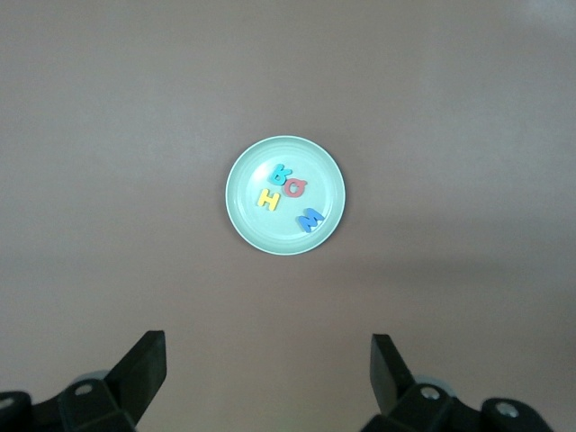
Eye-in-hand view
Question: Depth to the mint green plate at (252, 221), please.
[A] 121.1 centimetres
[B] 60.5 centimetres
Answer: [B]

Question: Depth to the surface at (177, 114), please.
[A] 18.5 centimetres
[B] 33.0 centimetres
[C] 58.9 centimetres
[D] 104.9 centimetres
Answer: [C]

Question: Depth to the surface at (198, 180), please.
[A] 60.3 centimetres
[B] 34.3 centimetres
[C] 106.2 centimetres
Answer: [A]

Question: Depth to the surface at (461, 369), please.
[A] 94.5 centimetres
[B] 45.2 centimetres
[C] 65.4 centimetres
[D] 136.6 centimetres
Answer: [C]

